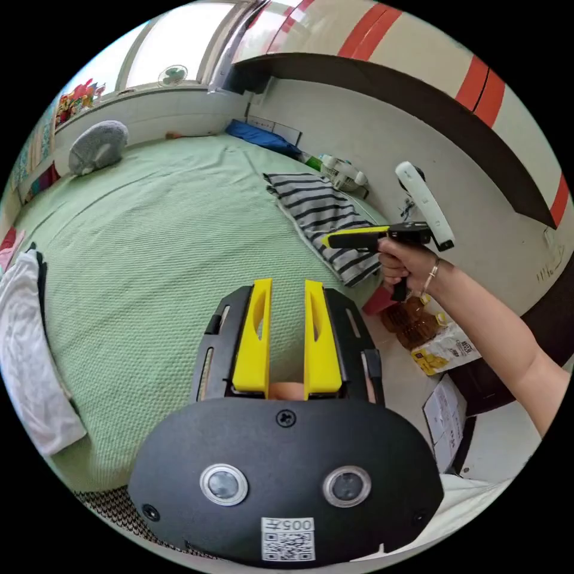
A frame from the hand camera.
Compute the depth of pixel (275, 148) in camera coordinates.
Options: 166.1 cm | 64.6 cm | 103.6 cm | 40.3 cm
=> 103.6 cm
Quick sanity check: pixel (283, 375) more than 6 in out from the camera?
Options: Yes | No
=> Yes
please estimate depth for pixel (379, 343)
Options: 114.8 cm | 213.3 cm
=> 114.8 cm
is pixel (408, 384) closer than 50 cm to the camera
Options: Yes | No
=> No
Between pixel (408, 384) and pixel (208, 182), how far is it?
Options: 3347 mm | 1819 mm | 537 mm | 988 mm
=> 1819 mm
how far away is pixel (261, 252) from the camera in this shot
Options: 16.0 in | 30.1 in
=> 16.0 in
